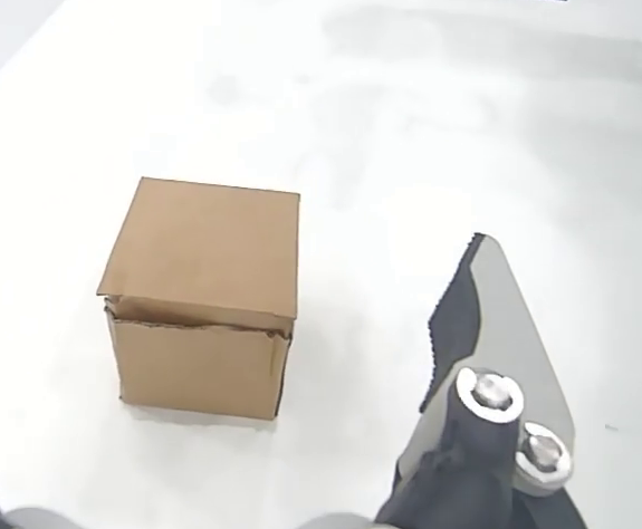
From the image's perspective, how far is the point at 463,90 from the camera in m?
0.492

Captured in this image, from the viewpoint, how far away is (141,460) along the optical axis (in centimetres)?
25.7

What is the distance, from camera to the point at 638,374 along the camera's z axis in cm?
33.9

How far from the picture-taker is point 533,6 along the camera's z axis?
0.613 metres

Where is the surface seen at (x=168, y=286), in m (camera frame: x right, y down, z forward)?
(-0.062, 0.010, 0.217)

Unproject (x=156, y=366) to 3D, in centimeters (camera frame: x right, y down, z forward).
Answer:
(-7.5, 4.8, 24.4)

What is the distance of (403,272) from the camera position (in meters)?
0.358

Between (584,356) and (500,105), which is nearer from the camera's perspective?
(584,356)

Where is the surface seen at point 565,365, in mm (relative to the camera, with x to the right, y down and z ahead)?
(131, 54, 335)

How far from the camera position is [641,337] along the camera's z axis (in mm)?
356

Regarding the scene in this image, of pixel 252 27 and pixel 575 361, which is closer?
pixel 575 361

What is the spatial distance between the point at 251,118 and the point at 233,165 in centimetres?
5.8

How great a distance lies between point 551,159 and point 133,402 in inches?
14.04

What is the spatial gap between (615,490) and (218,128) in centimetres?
32.9

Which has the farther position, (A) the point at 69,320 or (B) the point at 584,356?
(B) the point at 584,356

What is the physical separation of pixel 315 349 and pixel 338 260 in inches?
2.65

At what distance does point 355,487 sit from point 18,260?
9.16 inches

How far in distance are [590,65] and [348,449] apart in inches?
17.66

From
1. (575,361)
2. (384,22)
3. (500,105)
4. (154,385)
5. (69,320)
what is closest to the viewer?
(154,385)

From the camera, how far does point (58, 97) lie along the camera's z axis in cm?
41.1

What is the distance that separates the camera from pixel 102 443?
0.843ft

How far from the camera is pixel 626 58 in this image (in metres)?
0.561

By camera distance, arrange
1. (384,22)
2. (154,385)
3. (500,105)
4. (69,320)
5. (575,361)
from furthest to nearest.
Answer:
(384,22) > (500,105) > (575,361) > (69,320) > (154,385)
